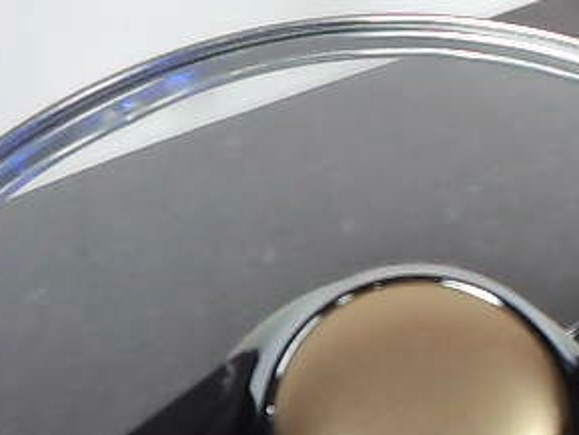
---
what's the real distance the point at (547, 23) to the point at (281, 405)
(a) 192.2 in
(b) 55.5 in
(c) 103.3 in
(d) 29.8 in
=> d
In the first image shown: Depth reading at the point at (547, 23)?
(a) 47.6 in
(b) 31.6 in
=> b
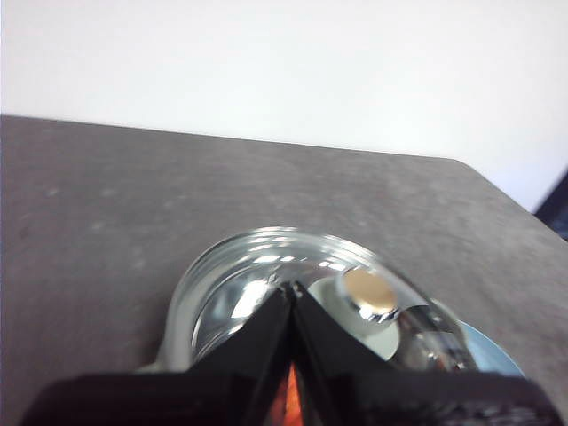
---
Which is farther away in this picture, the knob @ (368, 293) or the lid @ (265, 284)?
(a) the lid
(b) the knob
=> a
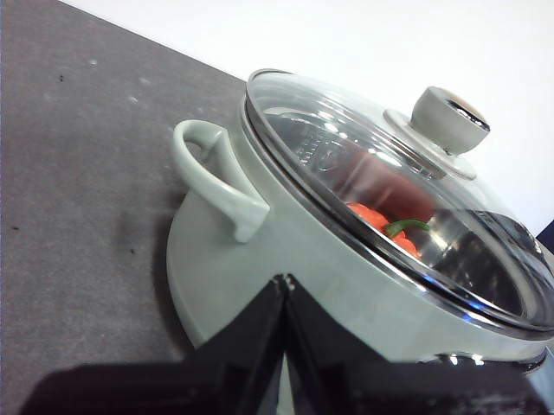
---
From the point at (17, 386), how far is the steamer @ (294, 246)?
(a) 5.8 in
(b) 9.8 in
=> a
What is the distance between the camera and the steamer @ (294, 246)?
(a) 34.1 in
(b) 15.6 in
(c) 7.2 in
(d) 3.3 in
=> c
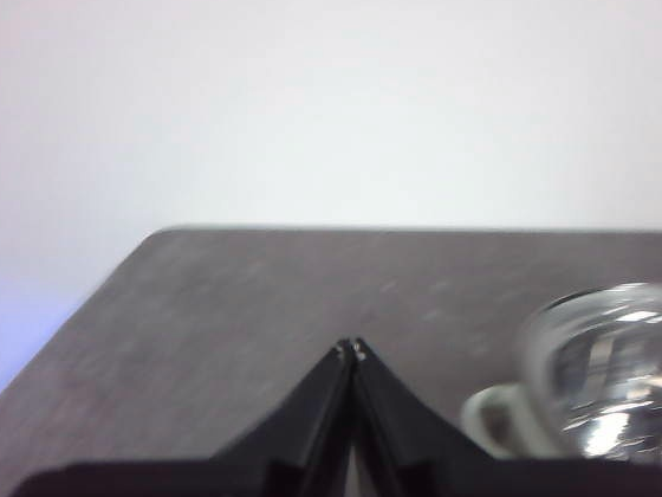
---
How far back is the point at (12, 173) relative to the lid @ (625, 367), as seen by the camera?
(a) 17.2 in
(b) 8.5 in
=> a
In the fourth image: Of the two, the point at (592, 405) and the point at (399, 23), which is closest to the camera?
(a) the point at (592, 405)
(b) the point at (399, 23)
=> a
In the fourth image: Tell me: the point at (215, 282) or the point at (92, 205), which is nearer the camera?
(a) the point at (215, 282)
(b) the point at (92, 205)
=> a
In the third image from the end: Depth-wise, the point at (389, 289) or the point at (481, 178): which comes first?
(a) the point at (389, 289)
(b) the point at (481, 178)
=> a
